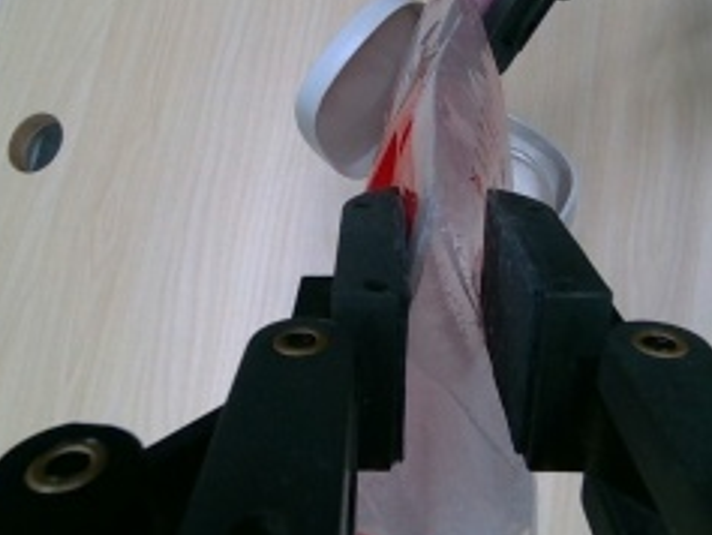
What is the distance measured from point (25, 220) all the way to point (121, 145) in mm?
92

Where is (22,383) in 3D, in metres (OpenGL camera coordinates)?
(-0.229, -0.079, -0.467)

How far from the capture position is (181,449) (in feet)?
0.24

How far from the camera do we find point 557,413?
0.275 feet

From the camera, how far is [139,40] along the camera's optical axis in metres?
0.51

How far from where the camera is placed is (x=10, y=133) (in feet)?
1.72

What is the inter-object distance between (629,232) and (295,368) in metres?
0.34

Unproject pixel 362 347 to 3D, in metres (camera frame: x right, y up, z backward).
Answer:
(0.001, -0.010, -0.083)

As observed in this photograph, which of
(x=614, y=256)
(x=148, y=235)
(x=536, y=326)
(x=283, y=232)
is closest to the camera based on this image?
(x=536, y=326)

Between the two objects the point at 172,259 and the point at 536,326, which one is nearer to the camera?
the point at 536,326

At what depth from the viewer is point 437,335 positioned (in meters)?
0.10

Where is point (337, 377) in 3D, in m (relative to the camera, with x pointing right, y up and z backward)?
(-0.002, -0.012, -0.071)

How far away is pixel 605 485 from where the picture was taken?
7.9 cm

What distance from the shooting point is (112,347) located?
1.487 feet

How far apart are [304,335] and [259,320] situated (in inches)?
13.90

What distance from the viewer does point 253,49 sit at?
0.48 metres

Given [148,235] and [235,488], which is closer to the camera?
[235,488]

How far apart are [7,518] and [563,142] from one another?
1.265 feet

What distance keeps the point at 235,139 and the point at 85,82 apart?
0.475 feet

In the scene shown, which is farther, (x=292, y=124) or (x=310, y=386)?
(x=292, y=124)

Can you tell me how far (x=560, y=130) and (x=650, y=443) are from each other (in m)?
0.36

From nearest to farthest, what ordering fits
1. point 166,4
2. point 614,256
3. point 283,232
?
1. point 614,256
2. point 283,232
3. point 166,4

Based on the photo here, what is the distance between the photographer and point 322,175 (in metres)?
0.44
